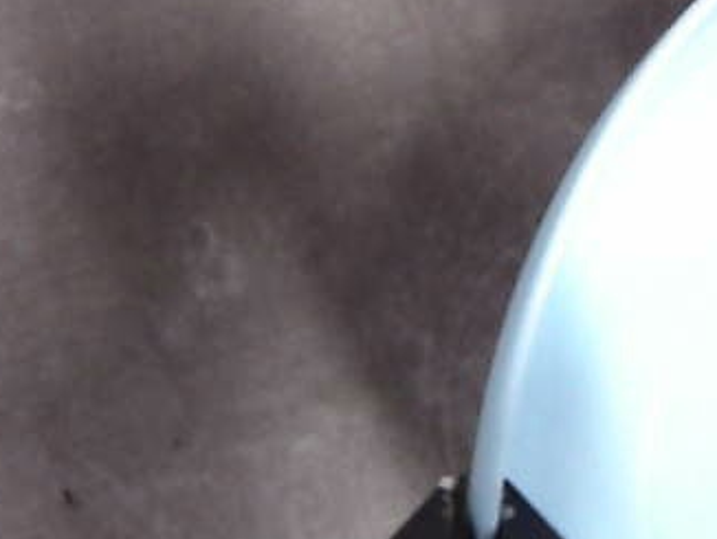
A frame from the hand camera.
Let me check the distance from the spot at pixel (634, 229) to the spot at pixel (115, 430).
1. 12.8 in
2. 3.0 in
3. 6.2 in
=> 3.
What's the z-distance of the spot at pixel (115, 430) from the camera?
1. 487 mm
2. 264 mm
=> 2.
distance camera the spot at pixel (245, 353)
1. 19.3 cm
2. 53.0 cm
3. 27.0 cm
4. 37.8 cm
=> 3.
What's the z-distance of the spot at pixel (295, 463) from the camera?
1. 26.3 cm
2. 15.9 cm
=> 1.
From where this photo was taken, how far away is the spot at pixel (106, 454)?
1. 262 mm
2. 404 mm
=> 1.
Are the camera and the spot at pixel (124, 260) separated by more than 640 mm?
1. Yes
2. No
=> 2.
